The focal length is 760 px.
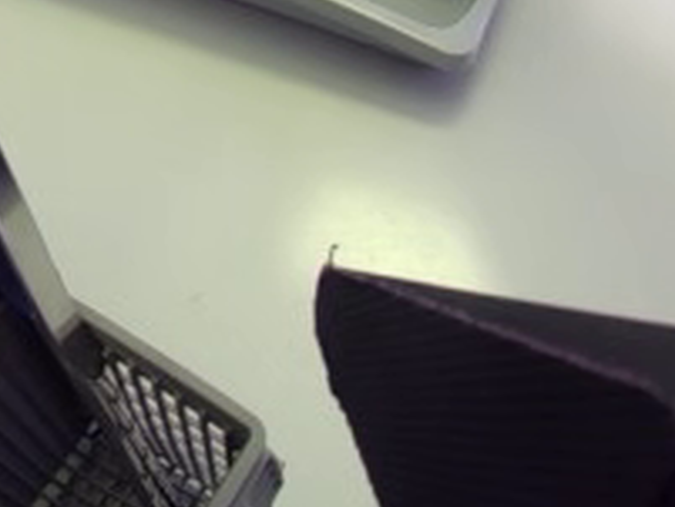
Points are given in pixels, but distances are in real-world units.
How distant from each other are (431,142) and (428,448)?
0.930 ft

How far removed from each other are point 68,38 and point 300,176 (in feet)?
0.507

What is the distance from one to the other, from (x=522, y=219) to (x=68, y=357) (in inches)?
8.91

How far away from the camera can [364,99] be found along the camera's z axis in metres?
0.369

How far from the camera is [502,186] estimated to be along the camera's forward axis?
349mm

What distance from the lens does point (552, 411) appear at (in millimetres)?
66

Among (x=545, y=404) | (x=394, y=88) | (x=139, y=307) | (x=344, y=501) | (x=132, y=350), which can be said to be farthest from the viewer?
(x=394, y=88)

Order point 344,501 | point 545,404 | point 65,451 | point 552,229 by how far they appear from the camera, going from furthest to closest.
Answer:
1. point 552,229
2. point 344,501
3. point 65,451
4. point 545,404

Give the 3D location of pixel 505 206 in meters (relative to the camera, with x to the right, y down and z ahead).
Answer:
(0.077, -0.018, 0.344)

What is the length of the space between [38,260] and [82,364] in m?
0.032

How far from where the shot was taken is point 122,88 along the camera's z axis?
0.364 metres

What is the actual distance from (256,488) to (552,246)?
200 mm

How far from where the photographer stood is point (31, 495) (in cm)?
24.5

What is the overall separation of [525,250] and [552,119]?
7.6 centimetres

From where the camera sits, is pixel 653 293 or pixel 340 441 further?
pixel 653 293

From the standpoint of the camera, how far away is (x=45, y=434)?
230 millimetres

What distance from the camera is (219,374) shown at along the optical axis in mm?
299

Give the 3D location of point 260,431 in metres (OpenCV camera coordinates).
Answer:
(-0.016, 0.040, 0.169)

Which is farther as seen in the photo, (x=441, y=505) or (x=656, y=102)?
(x=656, y=102)

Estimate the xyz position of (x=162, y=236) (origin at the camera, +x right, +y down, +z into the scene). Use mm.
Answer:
(-76, -7, 326)

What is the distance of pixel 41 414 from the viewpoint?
0.222 metres

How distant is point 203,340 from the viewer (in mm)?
305

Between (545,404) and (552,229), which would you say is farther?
(552,229)
